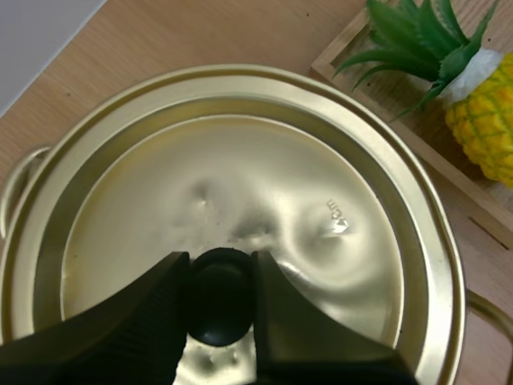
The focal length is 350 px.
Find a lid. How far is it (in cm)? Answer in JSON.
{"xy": [244, 158], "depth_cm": 14.5}
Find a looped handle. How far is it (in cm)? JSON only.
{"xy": [22, 173], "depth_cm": 14.0}
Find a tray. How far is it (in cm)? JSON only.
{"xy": [506, 212], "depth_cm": 18.8}
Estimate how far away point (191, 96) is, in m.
0.14
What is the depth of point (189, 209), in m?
0.14
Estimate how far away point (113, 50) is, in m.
0.24
